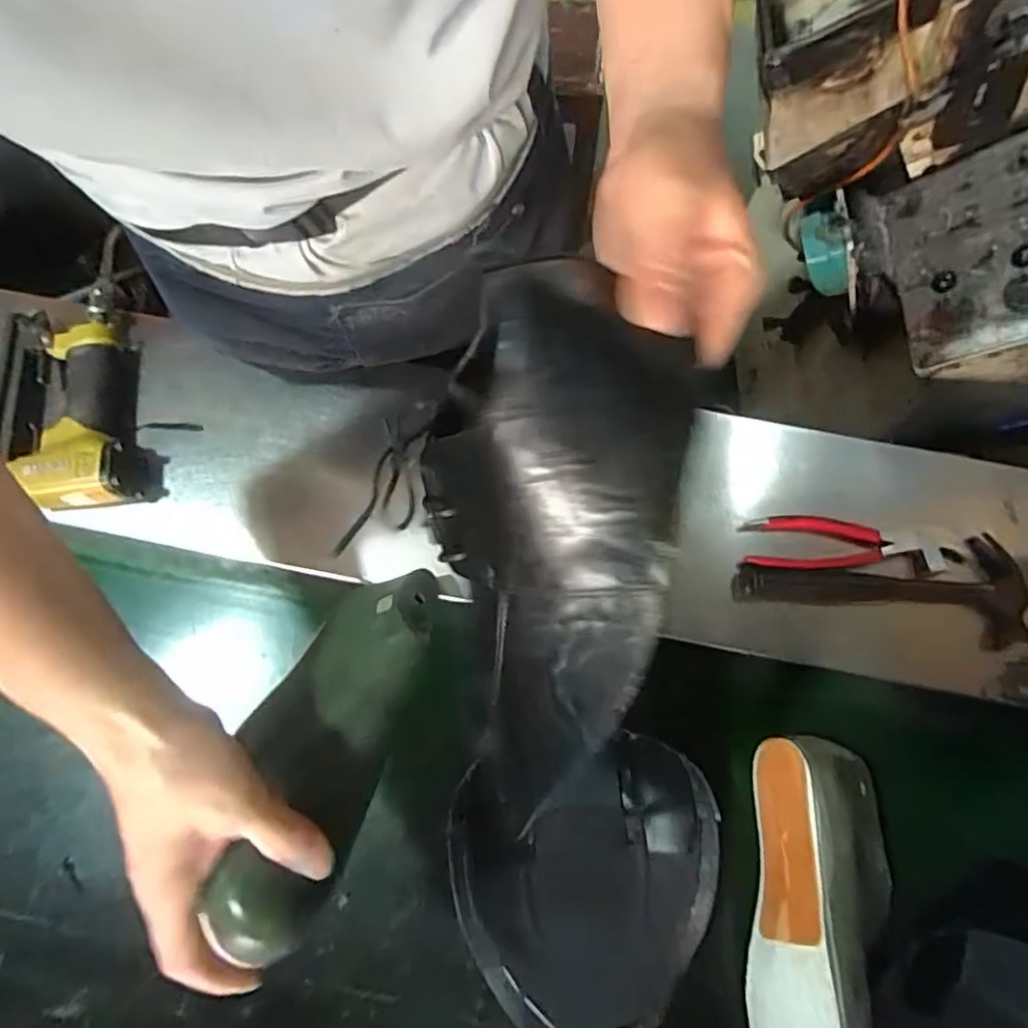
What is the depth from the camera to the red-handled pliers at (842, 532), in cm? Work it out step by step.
Opposite edges: (752, 556), (955, 563)
Actual span across the line of sight ≈ 18.0 cm
Span in pixels = √((955 - 752)² + (563 - 556)²) = 203 px
Focal length ≈ 610 px
Depth = focal length · actual span / span in pixels = 610 · 18.0 / 203 = 54.1 cm
